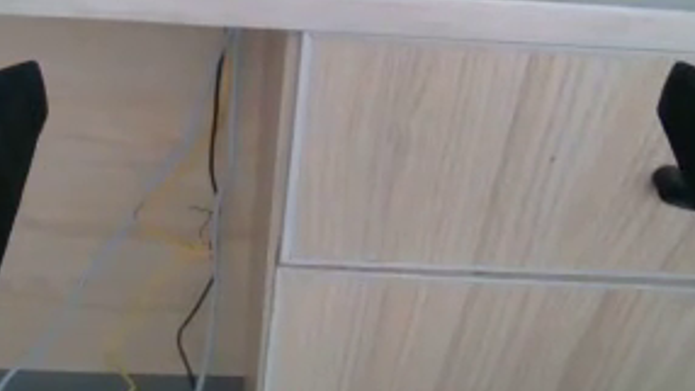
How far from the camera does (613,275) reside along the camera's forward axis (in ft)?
1.34

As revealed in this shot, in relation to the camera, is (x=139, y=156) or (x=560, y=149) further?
(x=139, y=156)

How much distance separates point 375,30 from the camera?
293 millimetres

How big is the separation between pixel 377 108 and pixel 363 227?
70mm

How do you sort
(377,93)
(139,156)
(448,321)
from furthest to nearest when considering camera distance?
1. (139,156)
2. (448,321)
3. (377,93)

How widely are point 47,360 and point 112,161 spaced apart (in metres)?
0.43

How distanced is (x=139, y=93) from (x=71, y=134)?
0.10 meters

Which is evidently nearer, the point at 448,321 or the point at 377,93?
the point at 377,93

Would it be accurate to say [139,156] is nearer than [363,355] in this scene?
No

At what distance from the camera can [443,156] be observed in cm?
34.7

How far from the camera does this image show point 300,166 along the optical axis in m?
0.35

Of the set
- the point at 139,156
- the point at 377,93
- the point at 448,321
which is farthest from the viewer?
the point at 139,156

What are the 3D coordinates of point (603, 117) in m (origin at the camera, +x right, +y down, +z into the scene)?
(0.106, -0.033, 0.337)

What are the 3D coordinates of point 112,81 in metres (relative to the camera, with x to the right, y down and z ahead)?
(-0.257, -0.124, 0.846)

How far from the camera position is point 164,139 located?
904mm

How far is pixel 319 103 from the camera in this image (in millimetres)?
323

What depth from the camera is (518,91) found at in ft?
1.06

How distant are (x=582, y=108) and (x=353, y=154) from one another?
9.7 centimetres

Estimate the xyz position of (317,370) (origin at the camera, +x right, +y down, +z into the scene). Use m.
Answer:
(-0.018, 0.096, 0.449)

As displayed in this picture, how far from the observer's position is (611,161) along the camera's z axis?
355 millimetres

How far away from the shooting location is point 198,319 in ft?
3.71

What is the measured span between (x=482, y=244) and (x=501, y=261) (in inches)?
0.65

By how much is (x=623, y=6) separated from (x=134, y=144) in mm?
705
